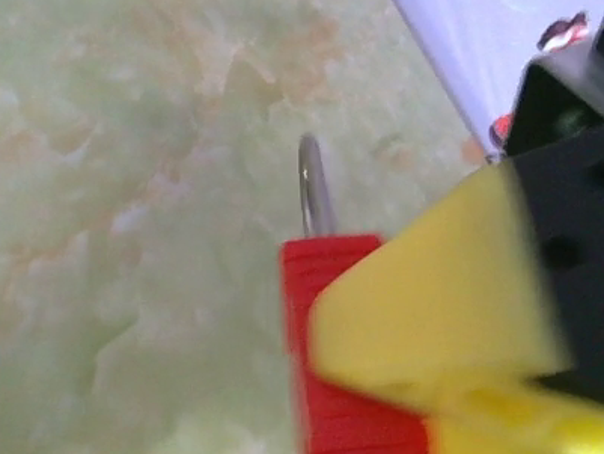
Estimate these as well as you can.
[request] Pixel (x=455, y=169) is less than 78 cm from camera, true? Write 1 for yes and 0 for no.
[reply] 1
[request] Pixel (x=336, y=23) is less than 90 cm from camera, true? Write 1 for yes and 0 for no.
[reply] 1
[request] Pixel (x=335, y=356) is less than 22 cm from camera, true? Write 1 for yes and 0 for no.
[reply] 1
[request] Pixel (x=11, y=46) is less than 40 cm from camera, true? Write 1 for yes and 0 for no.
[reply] 1
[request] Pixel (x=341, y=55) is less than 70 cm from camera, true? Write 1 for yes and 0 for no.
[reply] 1
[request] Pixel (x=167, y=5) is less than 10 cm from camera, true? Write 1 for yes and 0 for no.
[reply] 0
